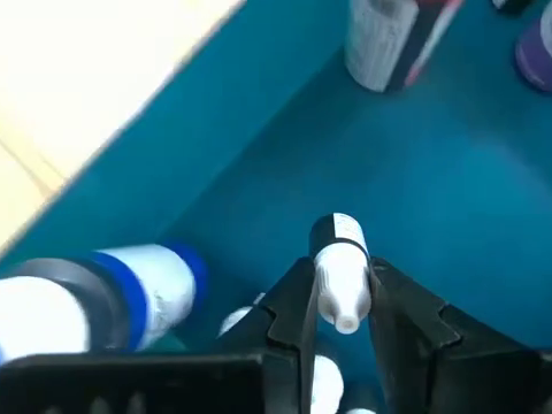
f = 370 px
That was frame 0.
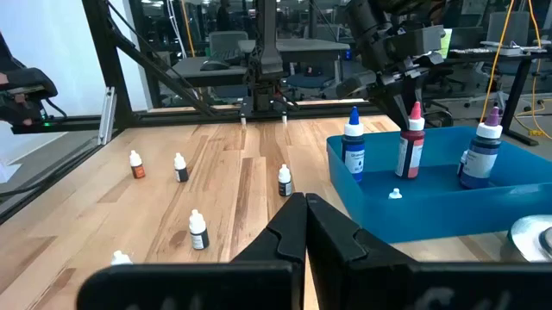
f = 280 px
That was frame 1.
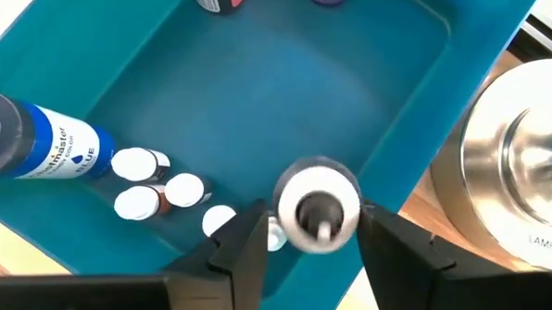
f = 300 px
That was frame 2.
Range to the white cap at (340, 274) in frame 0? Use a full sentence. The white cap at (340, 274) in frame 0 is at a depth of 10.5cm.
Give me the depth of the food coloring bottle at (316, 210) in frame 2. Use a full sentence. The food coloring bottle at (316, 210) in frame 2 is at a depth of 9.2cm.
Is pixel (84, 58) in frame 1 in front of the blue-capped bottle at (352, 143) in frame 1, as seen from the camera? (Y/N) N.
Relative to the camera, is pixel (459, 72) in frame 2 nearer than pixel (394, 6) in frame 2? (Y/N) Y.
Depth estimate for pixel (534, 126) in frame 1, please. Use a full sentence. Looking through the camera, pixel (534, 126) in frame 1 is about 330.9cm away.
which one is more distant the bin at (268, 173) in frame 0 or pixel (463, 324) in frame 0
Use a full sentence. From the camera's viewpoint, the farther of the bin at (268, 173) in frame 0 and pixel (463, 324) in frame 0 is the bin at (268, 173) in frame 0.
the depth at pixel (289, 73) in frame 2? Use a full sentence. Looking through the camera, pixel (289, 73) in frame 2 is about 20.2cm away.
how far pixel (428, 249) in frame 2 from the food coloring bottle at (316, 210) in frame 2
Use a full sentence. A string stretched from pixel (428, 249) in frame 2 to the food coloring bottle at (316, 210) in frame 2 would measure 3.4cm.
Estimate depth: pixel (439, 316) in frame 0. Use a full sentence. From the lens, pixel (439, 316) in frame 0 is about 6.6cm away.
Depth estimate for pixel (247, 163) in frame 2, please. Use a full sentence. From the look of it, pixel (247, 163) in frame 2 is 19.5cm from the camera.
